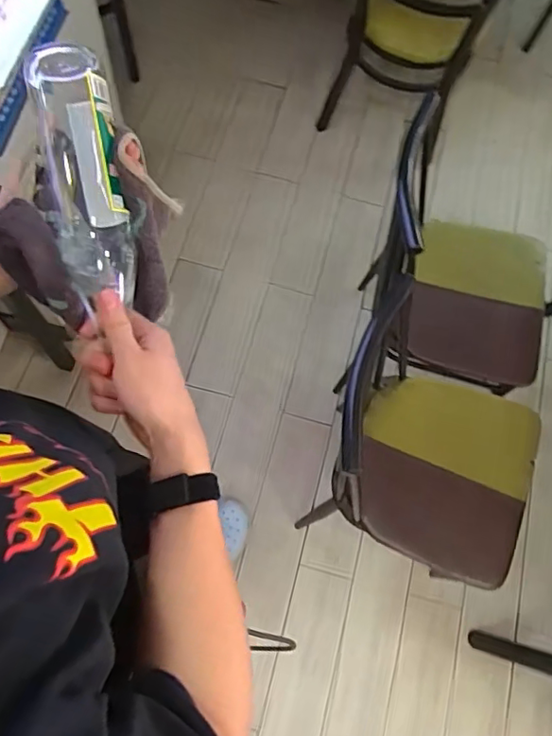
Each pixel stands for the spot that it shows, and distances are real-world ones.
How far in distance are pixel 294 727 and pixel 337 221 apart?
1.52 metres

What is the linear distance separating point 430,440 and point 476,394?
166 mm

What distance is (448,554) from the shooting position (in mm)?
1168

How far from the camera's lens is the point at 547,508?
175.8 centimetres

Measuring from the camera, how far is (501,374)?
1.33m

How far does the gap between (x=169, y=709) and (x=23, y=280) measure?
329 millimetres

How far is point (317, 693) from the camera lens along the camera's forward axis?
1493mm

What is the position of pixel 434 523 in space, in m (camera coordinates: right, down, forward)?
(0.335, 0.329, 1.194)

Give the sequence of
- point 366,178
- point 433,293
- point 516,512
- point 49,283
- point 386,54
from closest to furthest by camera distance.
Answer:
1. point 49,283
2. point 516,512
3. point 433,293
4. point 386,54
5. point 366,178

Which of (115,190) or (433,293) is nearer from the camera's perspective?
(115,190)

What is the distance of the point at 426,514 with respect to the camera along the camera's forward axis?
3.950 feet

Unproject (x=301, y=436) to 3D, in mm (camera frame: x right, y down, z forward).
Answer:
(77, 204, 1676)

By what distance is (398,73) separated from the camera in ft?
5.63

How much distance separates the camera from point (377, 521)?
3.944ft

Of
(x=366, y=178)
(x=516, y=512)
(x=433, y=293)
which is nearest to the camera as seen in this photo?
(x=516, y=512)

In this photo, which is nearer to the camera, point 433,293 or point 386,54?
point 433,293

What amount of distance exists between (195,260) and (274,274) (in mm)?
257

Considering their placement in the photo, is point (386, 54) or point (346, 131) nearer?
point (386, 54)

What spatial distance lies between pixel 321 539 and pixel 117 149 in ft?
4.26

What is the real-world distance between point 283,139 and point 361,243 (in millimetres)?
467

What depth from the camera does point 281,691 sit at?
1502 mm

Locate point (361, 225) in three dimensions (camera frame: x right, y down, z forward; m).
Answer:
(0.291, -0.484, 1.915)

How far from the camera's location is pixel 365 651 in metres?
1.50
